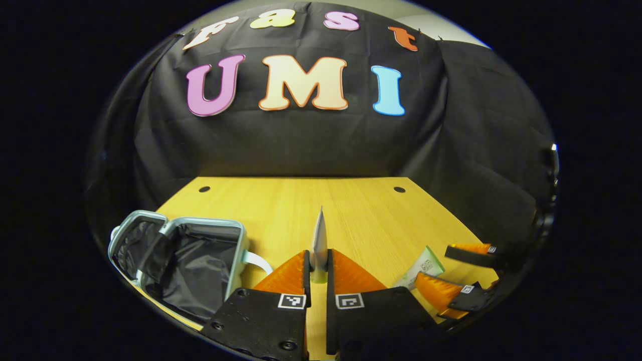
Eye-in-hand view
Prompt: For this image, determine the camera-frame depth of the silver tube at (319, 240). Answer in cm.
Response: 11.2 cm

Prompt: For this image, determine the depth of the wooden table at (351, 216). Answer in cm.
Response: 46.4 cm

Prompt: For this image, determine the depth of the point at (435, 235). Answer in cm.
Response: 36.7 cm

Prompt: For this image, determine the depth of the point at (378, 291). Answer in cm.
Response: 6.3 cm

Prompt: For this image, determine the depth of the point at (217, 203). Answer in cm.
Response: 47.8 cm

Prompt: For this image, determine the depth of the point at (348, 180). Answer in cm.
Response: 69.4 cm

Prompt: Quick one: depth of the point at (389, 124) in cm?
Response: 61.2 cm

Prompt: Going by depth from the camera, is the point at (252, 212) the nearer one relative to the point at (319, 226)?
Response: No

